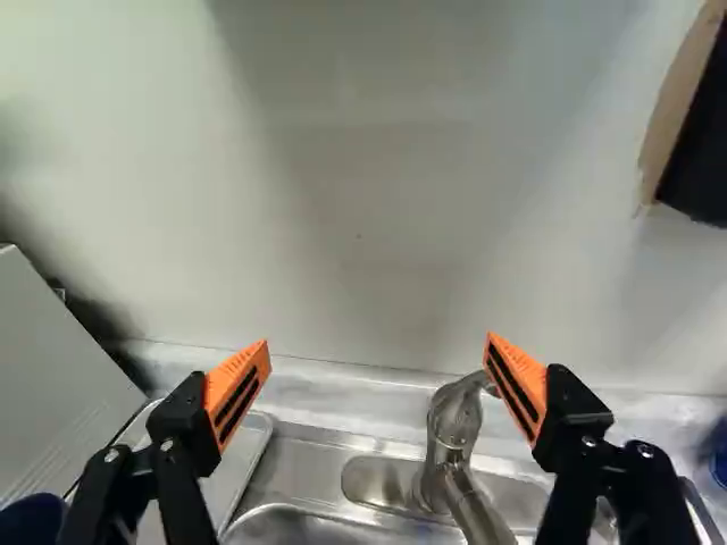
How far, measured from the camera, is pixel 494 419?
0.366 metres

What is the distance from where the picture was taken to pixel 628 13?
155mm

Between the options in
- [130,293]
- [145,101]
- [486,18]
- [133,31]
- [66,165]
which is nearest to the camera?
[486,18]

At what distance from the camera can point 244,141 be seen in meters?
0.245

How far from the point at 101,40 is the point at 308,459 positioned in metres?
0.510

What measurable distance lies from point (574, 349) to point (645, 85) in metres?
0.254

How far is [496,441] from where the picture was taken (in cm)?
38.3

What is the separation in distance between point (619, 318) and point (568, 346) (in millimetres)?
58

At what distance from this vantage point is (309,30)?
0.629 ft

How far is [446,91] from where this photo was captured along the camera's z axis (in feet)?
0.648

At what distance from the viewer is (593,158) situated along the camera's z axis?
203 mm

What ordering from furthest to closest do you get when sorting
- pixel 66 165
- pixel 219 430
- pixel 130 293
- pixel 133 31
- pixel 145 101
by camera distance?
pixel 130 293 → pixel 66 165 → pixel 145 101 → pixel 133 31 → pixel 219 430

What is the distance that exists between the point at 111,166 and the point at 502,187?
1.302ft

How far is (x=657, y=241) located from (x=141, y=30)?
464 mm

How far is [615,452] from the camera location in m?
0.103

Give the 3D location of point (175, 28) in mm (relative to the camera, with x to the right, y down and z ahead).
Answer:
(-157, -200, 205)

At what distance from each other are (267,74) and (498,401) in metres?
0.424

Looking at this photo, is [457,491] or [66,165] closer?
[457,491]

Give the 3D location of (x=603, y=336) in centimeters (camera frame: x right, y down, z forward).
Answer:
(25.0, 5.9, 29.4)

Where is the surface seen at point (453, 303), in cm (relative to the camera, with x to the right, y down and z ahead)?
(8.9, 2.4, 30.5)

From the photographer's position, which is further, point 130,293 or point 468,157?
point 130,293

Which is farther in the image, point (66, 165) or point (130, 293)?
point (130, 293)

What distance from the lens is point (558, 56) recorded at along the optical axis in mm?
175
